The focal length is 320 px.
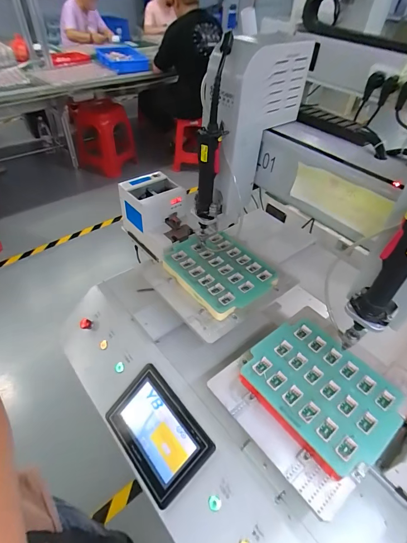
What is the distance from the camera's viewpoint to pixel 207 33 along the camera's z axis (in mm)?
2046

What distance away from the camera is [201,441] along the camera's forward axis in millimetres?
536

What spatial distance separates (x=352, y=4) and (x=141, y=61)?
1.706 m

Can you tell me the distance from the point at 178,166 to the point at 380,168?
7.631ft

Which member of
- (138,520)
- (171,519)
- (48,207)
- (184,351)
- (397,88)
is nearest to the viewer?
(171,519)

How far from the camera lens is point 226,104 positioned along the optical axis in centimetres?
53.1

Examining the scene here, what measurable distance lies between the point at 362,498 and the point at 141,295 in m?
0.551

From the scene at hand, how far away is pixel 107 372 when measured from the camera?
2.223ft

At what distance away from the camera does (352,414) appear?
18.69 inches

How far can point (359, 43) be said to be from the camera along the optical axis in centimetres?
87.6

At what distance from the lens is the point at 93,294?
755 mm

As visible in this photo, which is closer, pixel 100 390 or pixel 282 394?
pixel 282 394

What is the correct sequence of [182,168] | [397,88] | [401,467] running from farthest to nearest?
[182,168] → [397,88] → [401,467]

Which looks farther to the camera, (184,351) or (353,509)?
(184,351)

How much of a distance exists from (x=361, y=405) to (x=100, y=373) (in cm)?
50.5

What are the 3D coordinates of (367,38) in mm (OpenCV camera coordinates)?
(451, -640, 868)

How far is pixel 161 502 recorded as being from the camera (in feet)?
1.745

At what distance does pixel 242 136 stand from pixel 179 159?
2152 millimetres

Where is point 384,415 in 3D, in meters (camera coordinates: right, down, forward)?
(0.275, 0.219, 0.480)

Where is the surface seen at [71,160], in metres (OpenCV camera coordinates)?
(-1.083, -0.910, 2.582)

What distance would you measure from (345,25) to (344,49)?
59 millimetres

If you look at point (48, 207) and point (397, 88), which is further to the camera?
point (48, 207)

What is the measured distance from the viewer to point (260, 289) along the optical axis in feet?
2.157
